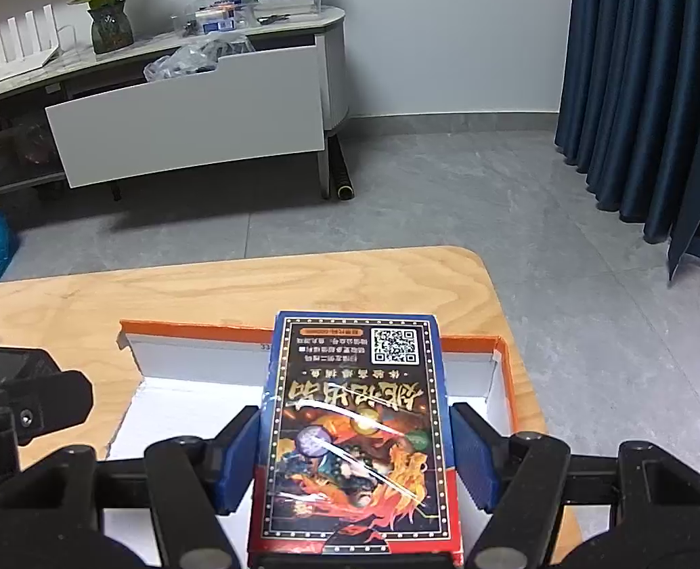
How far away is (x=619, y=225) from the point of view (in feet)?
3.699

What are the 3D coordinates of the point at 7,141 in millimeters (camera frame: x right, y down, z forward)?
(-915, -385, 1082)

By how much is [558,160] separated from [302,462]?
1.504 meters

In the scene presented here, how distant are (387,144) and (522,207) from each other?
496mm

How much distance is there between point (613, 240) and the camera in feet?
3.559

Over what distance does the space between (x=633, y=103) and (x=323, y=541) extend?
120.8 centimetres

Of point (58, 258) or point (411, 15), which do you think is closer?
point (58, 258)

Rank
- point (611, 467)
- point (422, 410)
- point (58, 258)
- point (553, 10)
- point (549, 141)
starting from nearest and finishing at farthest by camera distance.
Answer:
point (611, 467) → point (422, 410) → point (58, 258) → point (553, 10) → point (549, 141)

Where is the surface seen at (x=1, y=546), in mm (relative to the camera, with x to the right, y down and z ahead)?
(-47, 35, 49)

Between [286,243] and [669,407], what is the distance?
84.8 cm

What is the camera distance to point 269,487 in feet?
0.382

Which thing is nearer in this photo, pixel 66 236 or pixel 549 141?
pixel 66 236

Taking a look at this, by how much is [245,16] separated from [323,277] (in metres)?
0.945

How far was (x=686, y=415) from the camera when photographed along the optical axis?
0.694 m

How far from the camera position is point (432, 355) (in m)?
0.149

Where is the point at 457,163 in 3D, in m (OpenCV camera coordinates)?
(0.311, -0.349, 1.408)

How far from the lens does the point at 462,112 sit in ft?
5.015

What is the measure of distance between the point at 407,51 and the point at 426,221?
0.589 meters

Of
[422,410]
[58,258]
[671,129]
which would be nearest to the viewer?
[422,410]

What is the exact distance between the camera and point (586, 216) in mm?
1166

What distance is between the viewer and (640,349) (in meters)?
0.817

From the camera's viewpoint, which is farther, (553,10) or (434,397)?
(553,10)

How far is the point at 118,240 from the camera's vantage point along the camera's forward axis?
1.183 metres
